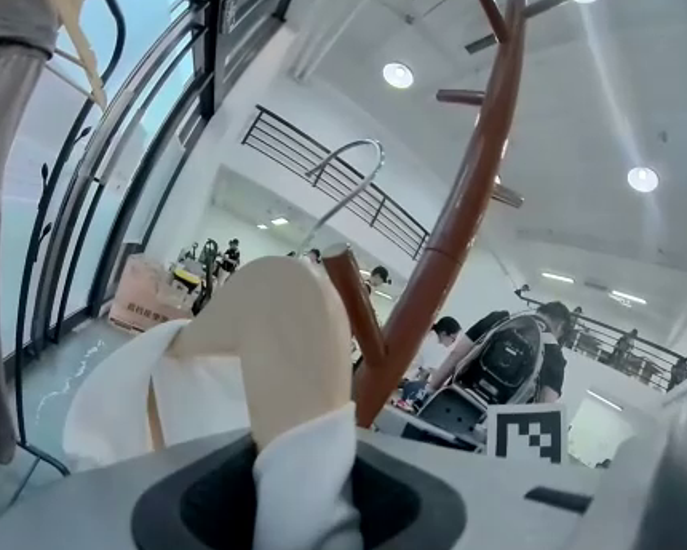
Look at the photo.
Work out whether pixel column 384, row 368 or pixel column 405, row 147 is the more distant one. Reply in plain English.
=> Of pixel column 384, row 368 and pixel column 405, row 147, the camera is farther from pixel column 405, row 147.
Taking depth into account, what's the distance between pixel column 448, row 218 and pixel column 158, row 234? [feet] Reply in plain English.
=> Pixel column 448, row 218 and pixel column 158, row 234 are 10.6 feet apart.
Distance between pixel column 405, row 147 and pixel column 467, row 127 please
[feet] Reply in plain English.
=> The actual distance between pixel column 405, row 147 and pixel column 467, row 127 is close to 4.6 feet.
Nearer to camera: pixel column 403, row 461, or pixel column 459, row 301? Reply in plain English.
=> Pixel column 403, row 461 and pixel column 459, row 301 differ in depth, and the closer of them is pixel column 403, row 461.
